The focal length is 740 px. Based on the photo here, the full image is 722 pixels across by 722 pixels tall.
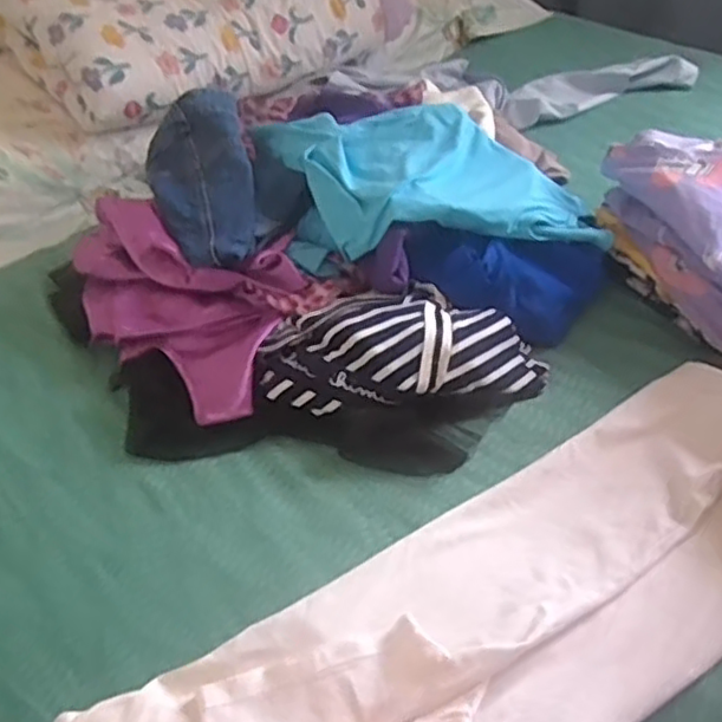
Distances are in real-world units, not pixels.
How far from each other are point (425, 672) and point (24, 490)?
40.3cm

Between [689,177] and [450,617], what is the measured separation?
503 mm

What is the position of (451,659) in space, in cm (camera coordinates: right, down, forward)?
(6.3, 20.5, 49.7)

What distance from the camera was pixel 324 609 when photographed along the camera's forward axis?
0.543 meters

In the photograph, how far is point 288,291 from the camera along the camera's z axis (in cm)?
76.0

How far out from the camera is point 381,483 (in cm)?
64.6

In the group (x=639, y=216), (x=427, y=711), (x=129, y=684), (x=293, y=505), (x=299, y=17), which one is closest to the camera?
(x=427, y=711)

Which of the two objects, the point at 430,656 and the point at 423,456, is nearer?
the point at 430,656

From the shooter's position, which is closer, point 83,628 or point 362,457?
point 83,628

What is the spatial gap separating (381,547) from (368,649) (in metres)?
0.090

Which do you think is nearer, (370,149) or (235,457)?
(235,457)

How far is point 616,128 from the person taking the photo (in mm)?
1135

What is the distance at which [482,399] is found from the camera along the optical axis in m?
0.686

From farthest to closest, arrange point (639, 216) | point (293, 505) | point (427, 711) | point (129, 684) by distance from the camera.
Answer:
1. point (639, 216)
2. point (293, 505)
3. point (129, 684)
4. point (427, 711)

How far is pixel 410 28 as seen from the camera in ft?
4.153

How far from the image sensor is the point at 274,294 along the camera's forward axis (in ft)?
2.435

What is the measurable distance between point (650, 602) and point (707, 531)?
0.254ft

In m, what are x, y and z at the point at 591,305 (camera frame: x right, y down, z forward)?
(0.248, -0.059, 0.786)

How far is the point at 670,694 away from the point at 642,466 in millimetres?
202

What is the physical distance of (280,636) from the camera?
0.530 meters

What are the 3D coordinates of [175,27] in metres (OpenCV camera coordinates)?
(-0.250, -0.451, 1.035)

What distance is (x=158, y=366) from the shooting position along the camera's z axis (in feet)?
2.449

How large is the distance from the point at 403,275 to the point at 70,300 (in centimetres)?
40.6
